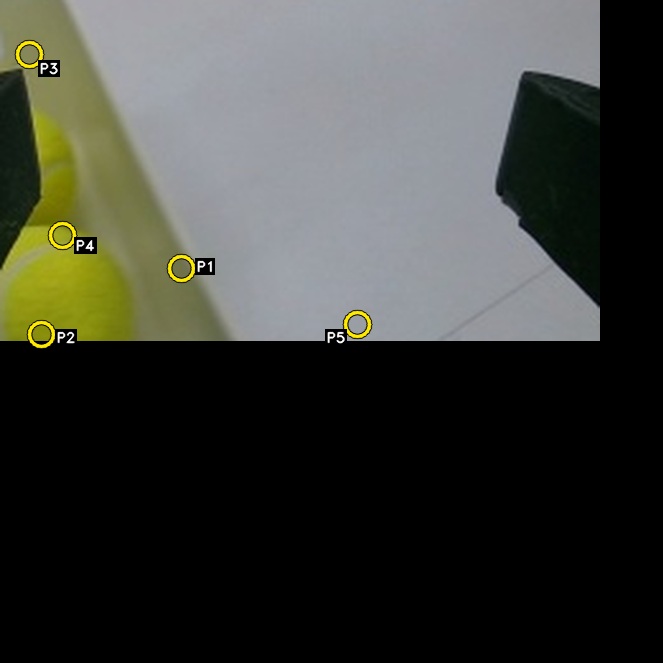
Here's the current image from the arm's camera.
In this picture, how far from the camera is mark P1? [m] 0.164 m
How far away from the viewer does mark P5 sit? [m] 0.256 m
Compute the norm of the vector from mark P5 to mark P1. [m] 0.118 m
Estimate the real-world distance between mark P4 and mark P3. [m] 0.091 m
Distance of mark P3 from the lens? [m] 0.230 m
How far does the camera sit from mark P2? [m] 0.175 m
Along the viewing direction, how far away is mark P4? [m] 0.192 m
